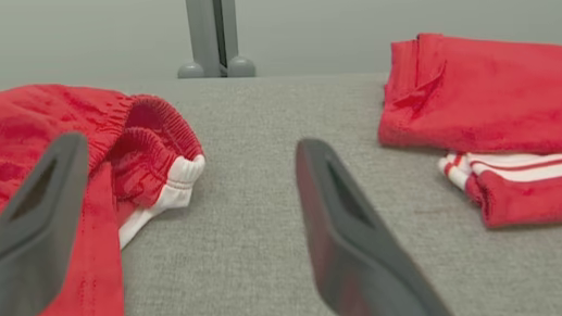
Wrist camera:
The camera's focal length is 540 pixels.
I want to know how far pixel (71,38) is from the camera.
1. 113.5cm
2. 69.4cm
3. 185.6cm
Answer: 2
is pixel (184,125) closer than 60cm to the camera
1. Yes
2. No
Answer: 1
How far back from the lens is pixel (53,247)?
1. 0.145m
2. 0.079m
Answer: 2
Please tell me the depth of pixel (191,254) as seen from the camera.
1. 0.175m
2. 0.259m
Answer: 2
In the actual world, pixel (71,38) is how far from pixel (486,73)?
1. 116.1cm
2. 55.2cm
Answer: 2
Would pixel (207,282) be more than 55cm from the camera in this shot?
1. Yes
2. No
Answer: 2
